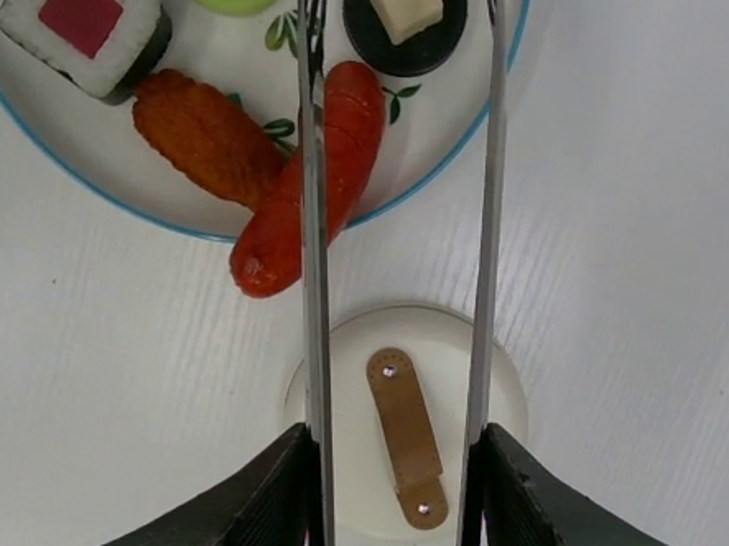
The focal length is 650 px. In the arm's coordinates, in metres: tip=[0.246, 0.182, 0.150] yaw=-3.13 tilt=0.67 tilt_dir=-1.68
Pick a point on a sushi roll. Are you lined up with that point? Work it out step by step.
Sushi roll: at (78, 12)
Where the gripper would land if lowered straight down: (368, 336)
Offset right in the image ≈ -0.098 m
Offset up in the image ≈ 0.114 m
Image right, in the arm's axes = (cos(yaw), sin(yaw)) = (cos(-3.13), sin(-3.13)) = (-1.000, -0.012)
Image up, in the arm's axes = (-sin(yaw), cos(yaw)) = (0.012, -1.000)
Move = offset right × image right + offset up × image up = -0.098 × (-1.000, -0.012) + 0.114 × (0.012, -1.000) = (0.099, -0.113) m
Goal = tip + move = (0.246, 0.182) + (0.099, -0.113) = (0.345, 0.069) m
Distance to move = √(0.099² + (-0.113)²) = 0.150 m
Lined up (within 0.02 m)? 0.150 ≥ 0.02, so no
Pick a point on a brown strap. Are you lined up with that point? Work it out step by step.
Brown strap: at (389, 369)
Where the gripper would land if lowered straight down: (368, 336)
Offset right in the image ≈ 0.008 m
Offset up in the image ≈ -0.012 m
Image right, in the arm's axes = (cos(yaw), sin(yaw)) = (cos(-3.13), sin(-3.13)) = (-1.000, -0.012)
Image up, in the arm's axes = (-sin(yaw), cos(yaw)) = (0.012, -1.000)
Move = offset right × image right + offset up × image up = 0.008 × (-1.000, -0.012) + (-0.012) × (0.012, -1.000) = (-0.008, 0.012) m
Goal = tip + move = (0.246, 0.182) + (-0.008, 0.012) = (0.238, 0.194) m
Distance to move = √((-0.008)² + 0.012²) = 0.014 m
Lined up (within 0.02 m)? 0.014 < 0.02, so yes
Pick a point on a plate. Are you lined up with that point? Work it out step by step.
Plate: at (239, 53)
Where the gripper would land if lowered straight down: (368, 336)
Offset right in the image ≈ -0.049 m
Offset up in the image ≈ 0.109 m
Image right, in the arm's axes = (cos(yaw), sin(yaw)) = (cos(-3.13), sin(-3.13)) = (-1.000, -0.012)
Image up, in the arm's axes = (-sin(yaw), cos(yaw)) = (0.012, -1.000)
Move = offset right × image right + offset up × image up = -0.049 × (-1.000, -0.012) + 0.109 × (0.012, -1.000) = (0.050, -0.108) m
Goal = tip + move = (0.246, 0.182) + (0.050, -0.108) = (0.296, 0.074) m
Distance to move = √(0.050² + (-0.108)²) = 0.119 m
Lined up (within 0.02 m)? 0.119 ≥ 0.02, so no
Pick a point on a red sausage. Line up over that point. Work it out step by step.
Red sausage: at (265, 257)
Where the gripper would land if lowered straight down: (368, 336)
Offset right in the image ≈ -0.037 m
Offset up in the image ≈ 0.034 m
Image right, in the arm's axes = (cos(yaw), sin(yaw)) = (cos(-3.13), sin(-3.13)) = (-1.000, -0.012)
Image up, in the arm's axes = (-sin(yaw), cos(yaw)) = (0.012, -1.000)
Move = offset right × image right + offset up × image up = -0.037 × (-1.000, -0.012) + 0.034 × (0.012, -1.000) = (0.037, -0.034) m
Goal = tip + move = (0.246, 0.182) + (0.037, -0.034) = (0.283, 0.148) m
Distance to move = √(0.037² + (-0.034)²) = 0.050 m
Lined up before moving (within 0.02 m)? 0.050 ≥ 0.02, so no
